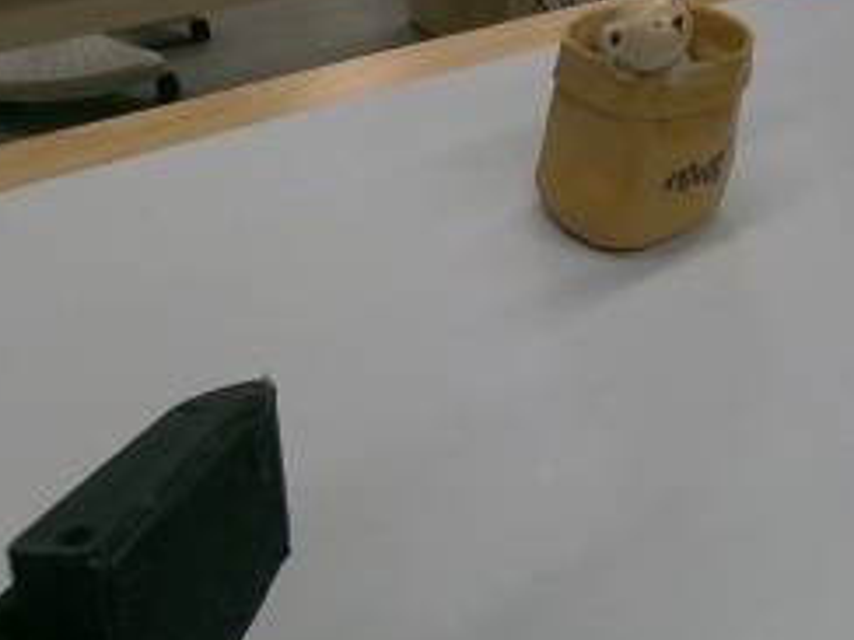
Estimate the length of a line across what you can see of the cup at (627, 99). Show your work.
True size ≈ 7.4 cm
Edge pixels: (554, 85), (736, 121)
Size in pixels = √((736 − 554)² + (121 − 85)²) = 186 px
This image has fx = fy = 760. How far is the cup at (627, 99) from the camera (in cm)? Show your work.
Distance from the camera = focal length × true size ÷ size in pixels = 760 × 7.4 ÷ 186 = 30.2 cm
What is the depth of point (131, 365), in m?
0.27
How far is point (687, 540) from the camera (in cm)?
22.2
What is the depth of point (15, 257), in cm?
31.6
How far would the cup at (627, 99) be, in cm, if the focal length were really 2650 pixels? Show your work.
Distance from the camera = focal length × true size ÷ size in pixels = 2650 × 7.4 ÷ 186 = 105.4 cm
